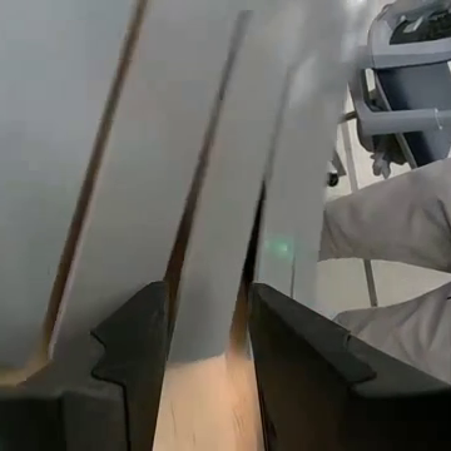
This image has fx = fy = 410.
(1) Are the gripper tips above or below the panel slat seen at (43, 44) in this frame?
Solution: below
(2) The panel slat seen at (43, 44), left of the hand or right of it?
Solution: left
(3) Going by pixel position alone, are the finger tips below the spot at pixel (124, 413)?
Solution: no
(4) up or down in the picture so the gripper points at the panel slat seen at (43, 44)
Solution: up
